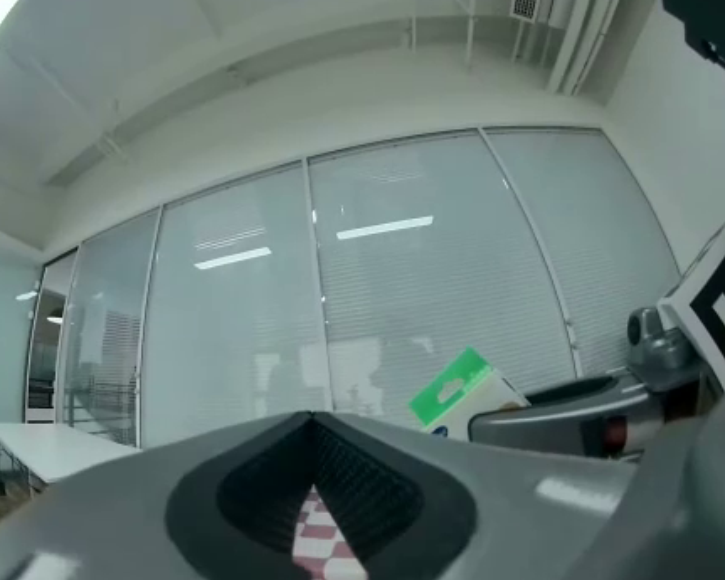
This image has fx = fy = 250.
Give the 3D distance separating pixel <540, 237> and pixel <273, 412>. Answer in centimetres. Return JSON. -> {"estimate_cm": 140}
What is the Euclidean distance between pixel <172, 305> and pixel <167, 145> (centimetres)? Return JSON. -> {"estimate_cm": 146}
depth from camera for pixel <448, 182>
Answer in centimetres. Return JSON. -> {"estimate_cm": 121}
how far away is pixel <167, 145> from the camera in this shot
Answer in centimetres. Return JSON. -> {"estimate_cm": 149}
Can you tell me which is farther away, pixel <273, 412> or pixel <540, 237>? Return JSON. -> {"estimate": "pixel <540, 237>"}
Has pixel <172, 305> got more than 230cm of space between it and the camera? Return JSON. -> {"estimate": false}
For the log: distance between pixel <448, 182> and pixel <518, 150> (centimetres)? Return JSON. -> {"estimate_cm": 52}
What's the camera depth reading for pixel <354, 190> (centimetres)? Return JSON. -> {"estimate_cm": 123}
